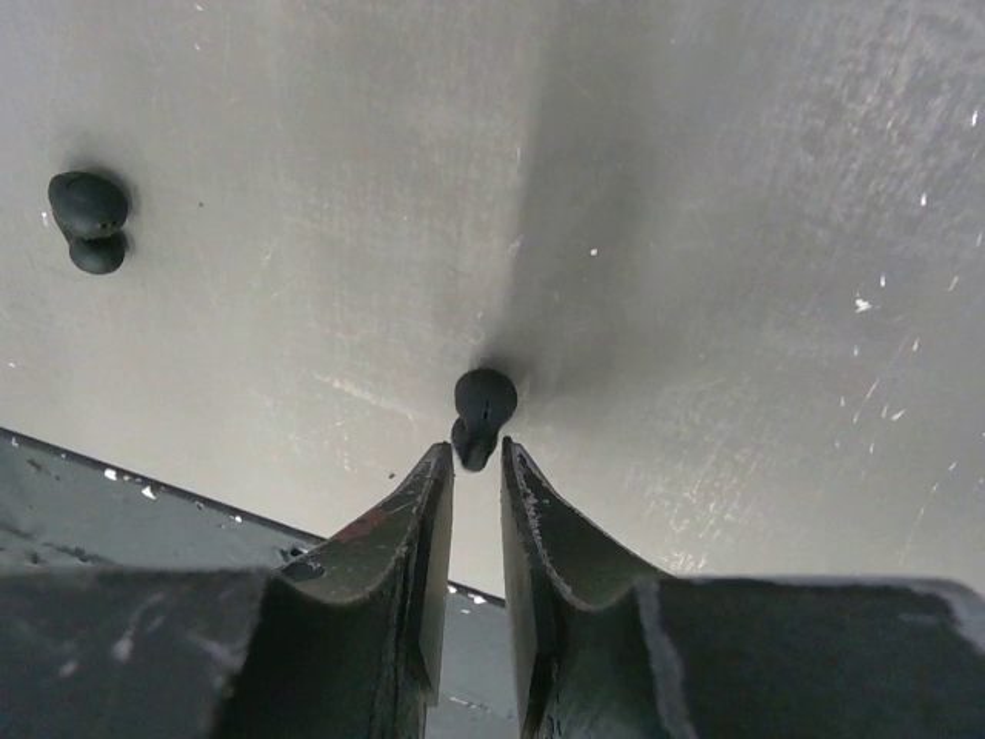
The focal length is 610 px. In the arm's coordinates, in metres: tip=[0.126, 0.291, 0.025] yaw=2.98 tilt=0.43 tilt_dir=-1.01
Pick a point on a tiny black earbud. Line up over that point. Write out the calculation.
Tiny black earbud: pixel (484, 391)
Where the gripper would land: (478, 454)
Offset right in the picture ≈ -0.001 m
Offset up in the picture ≈ 0.013 m
Picture right, in the arm's axes = (cos(yaw), sin(yaw)) = (cos(2.98), sin(2.98)) = (-0.987, 0.161)
Picture up, in the arm's axes = (-sin(yaw), cos(yaw)) = (-0.161, -0.987)
Move = offset right × picture right + offset up × picture up = -0.001 × (-0.987, 0.161) + 0.013 × (-0.161, -0.987) = (-0.001, -0.013) m
Target = tip + move = (0.126, 0.291) + (-0.001, -0.013) = (0.125, 0.278) m
Length of the move = √((-0.001)² + (-0.013)²) = 0.013 m
Lined up to begin with (within 0.02 m)? 0.013 < 0.02, so yes
